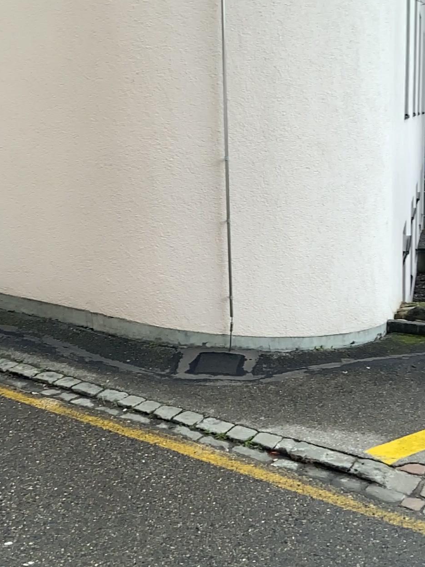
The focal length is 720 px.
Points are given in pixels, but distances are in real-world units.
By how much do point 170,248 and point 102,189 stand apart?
62 centimetres

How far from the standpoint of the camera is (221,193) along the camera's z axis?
4684 mm

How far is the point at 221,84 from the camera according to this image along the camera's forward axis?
4522 mm

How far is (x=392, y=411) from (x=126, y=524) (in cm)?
172

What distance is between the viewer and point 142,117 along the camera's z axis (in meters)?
4.67

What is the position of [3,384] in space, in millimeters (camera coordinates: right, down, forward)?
(-1259, 605, 4399)

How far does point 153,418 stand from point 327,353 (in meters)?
1.54

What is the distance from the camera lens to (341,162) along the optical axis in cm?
492

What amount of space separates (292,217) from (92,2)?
1.92 metres

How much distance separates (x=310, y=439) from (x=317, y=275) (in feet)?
5.16

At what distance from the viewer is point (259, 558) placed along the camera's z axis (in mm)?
2680

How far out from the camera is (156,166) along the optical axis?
471 centimetres

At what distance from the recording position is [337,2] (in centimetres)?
470

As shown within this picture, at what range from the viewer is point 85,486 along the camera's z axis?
319 centimetres

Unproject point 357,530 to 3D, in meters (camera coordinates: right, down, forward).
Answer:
(0.56, 0.96, 2.86)

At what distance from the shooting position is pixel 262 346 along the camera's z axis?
4.98 m

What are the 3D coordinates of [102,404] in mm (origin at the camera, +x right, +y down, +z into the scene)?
(-621, 681, 4121)
